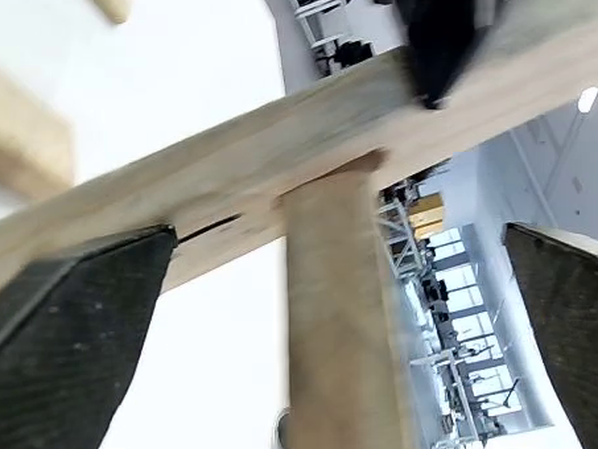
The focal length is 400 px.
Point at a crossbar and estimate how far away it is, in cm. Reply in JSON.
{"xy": [335, 312], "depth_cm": 9.8}
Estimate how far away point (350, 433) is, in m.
0.09
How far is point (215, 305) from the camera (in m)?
0.29
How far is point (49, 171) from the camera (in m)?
0.17
